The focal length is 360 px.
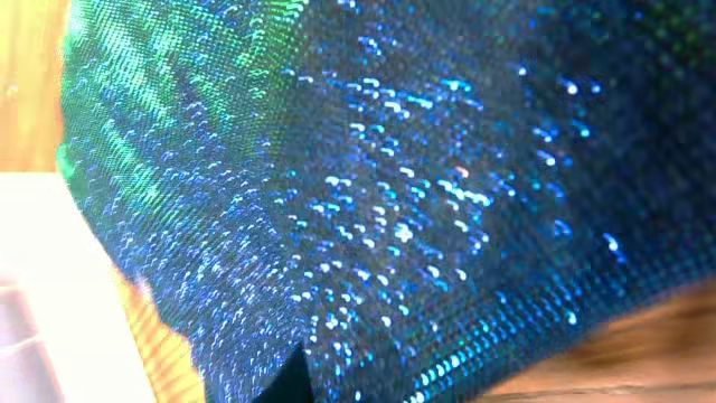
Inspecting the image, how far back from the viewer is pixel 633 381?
0.281ft

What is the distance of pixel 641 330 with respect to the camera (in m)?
0.083

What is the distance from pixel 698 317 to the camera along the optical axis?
3.01 inches

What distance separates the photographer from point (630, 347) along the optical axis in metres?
0.084

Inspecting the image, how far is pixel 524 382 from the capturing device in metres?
0.101

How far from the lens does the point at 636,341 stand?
0.275ft

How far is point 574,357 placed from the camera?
0.092 meters
